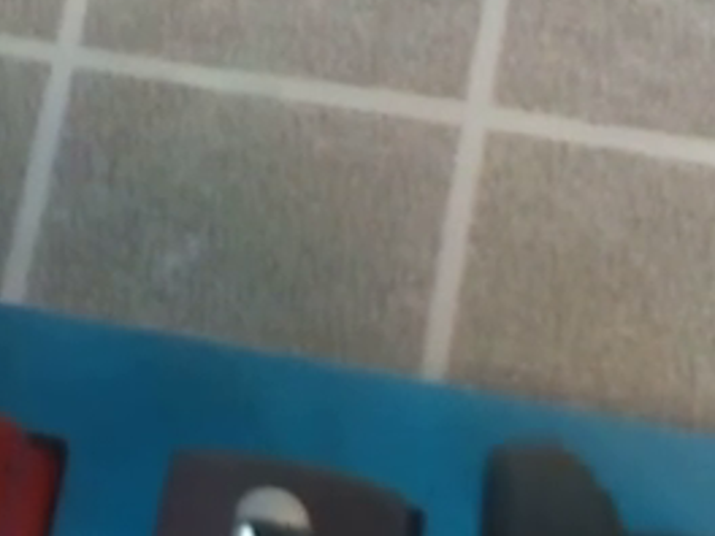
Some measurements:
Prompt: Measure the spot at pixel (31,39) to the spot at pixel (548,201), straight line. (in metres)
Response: 0.064 m

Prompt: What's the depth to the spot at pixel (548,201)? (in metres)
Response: 0.191 m

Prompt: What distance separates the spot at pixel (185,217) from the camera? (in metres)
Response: 0.187 m

